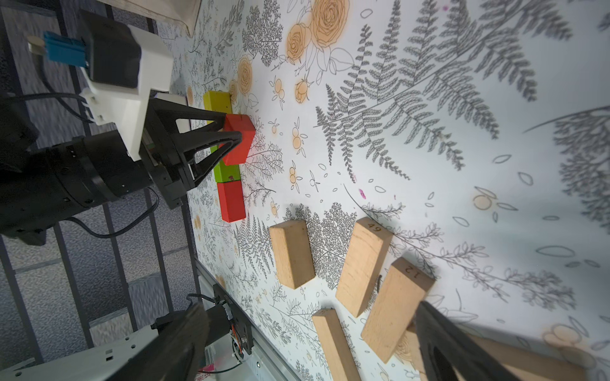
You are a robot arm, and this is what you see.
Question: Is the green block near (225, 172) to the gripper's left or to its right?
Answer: left

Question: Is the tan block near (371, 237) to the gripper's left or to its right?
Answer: right

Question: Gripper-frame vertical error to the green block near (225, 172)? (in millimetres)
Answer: down: 30

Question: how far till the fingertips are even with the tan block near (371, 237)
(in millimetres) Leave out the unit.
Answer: 58

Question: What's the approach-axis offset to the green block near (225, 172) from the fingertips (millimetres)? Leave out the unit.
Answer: 233

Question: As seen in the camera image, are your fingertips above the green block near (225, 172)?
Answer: no

